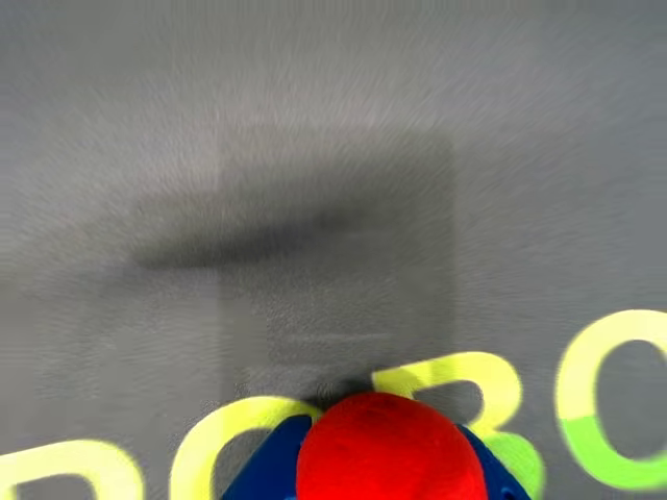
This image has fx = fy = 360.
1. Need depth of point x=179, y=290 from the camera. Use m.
0.093 meters
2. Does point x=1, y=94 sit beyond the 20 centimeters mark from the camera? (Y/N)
N
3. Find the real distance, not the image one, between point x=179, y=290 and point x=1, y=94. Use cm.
7.0 centimeters
